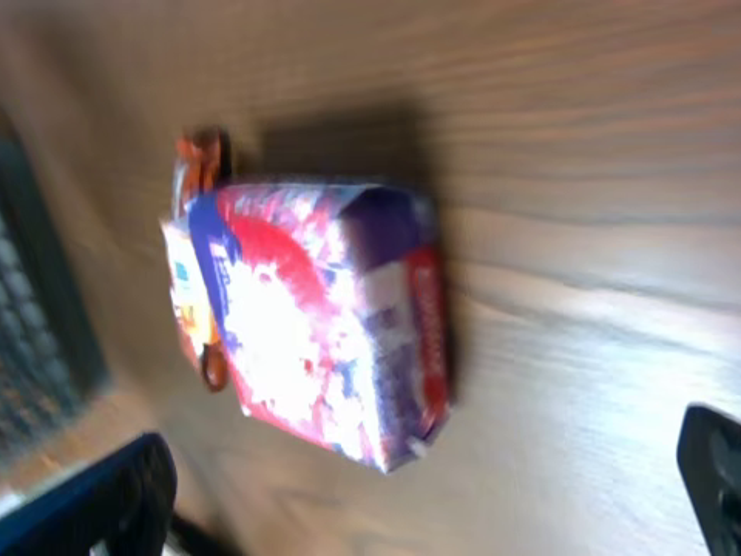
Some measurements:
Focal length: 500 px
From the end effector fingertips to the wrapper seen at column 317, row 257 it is 11.1 centimeters.
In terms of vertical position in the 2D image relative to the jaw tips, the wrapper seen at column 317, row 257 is further up.
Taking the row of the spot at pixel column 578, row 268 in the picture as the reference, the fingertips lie below it.
